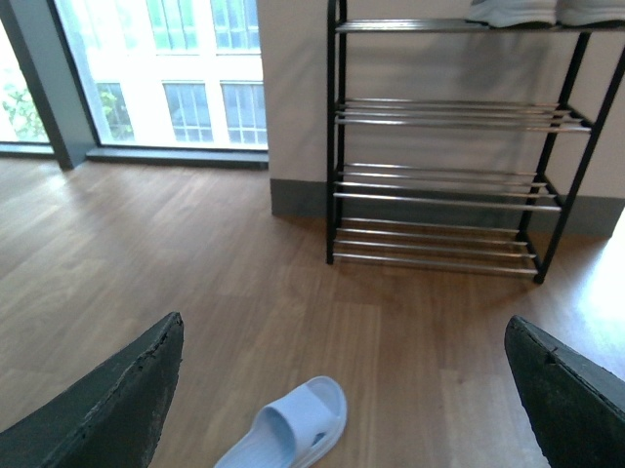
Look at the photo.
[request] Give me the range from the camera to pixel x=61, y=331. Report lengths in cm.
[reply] 82.1 centimeters.
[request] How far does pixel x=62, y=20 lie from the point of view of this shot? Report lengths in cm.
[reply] 147.7 centimeters.
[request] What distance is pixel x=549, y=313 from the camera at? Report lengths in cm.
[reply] 80.7 centimeters.
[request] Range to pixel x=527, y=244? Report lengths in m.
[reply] 0.983 meters.
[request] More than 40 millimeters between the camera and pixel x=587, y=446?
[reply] Yep.
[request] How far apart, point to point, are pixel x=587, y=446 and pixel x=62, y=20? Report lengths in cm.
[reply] 193.9 centimeters.
